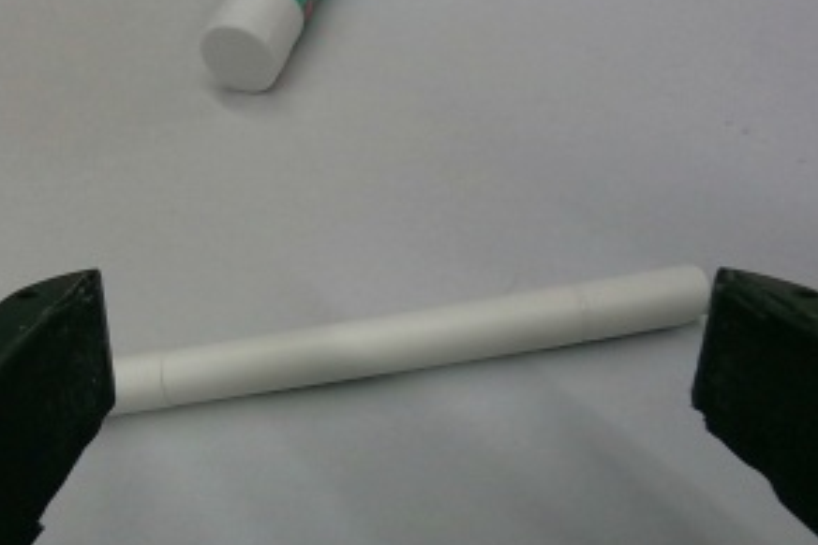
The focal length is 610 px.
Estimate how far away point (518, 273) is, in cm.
14.8
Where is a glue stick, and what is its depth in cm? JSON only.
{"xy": [251, 32], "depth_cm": 19.0}
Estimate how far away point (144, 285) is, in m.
0.16
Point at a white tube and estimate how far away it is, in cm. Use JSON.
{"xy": [659, 299], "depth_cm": 13.8}
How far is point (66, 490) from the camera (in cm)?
12.9
